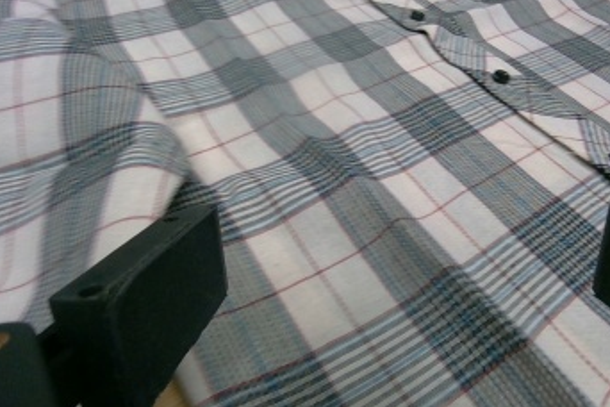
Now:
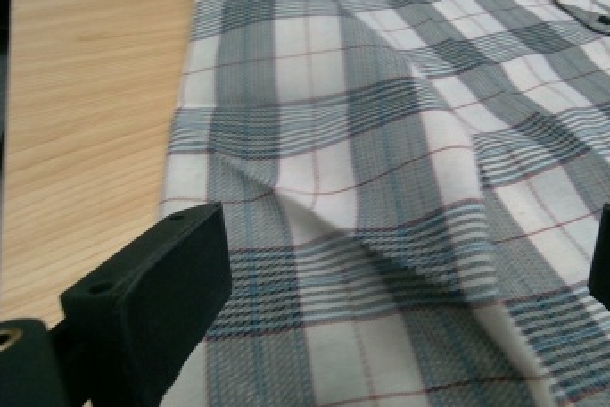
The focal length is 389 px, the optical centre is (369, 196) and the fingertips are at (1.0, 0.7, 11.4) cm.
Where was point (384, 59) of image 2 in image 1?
[108, 103]
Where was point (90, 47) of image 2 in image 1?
out of view
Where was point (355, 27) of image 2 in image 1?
[82, 65]
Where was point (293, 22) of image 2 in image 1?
[1, 67]
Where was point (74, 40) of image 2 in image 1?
out of view
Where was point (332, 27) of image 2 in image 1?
[50, 69]
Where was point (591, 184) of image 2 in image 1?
[357, 217]
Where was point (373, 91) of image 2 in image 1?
[92, 145]
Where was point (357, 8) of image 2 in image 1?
[135, 33]
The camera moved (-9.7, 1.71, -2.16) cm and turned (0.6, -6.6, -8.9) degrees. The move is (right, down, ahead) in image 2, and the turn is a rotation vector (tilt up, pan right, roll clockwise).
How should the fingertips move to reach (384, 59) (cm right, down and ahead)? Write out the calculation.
Same point in image 1: (108, 103)
Lens distortion: small
With the camera's turn undone = (108, 103) rotated by (-0.6, 6.6, 8.9) degrees = (185, 80)
Parallax in x = 185 - 384 = -199 px
Pixels from centre = 185 - 369 = -184 px
Depth = (focal length * move right - pixels from centre * move ahead) / parallax = (389 * (-9.7) - (-184) * (-2.16)) / (-199) = (-3773.3 - 397.44) / (-199) = -4170.74 / (-199) = 21.0 cm
Right of the camera = (x - centre x) * depth / focal length = (384 - 369) * 21.0 / 389 = 0.8 cm
Down from the camera = (y - centre y) * depth / focal length = (59 - 196) * 21.0 / 389 = -7.4 cm
Offset = (right, down, depth) - fingertips = (0.8, -7.4, 21.0) - (1.0, 0.7, 11.4) = (-0.2, -8.1, 9.6) cm
Between the fingers? no
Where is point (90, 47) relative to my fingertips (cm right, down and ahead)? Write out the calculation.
Same point in image 1: out of view, so can't triangulate
Estimated depth ≈ 24.7 cm
Right of the camera ≈ -18.0 cm
Down from the camera ≈ -9.6 cm
Offset = (right, down, depth) - fingertips = (-18.0, -9.6, 24.7) - (1.0, 0.7, 11.4) = (-19.0, -10.3, 13.3) cm
Between the fingers? no
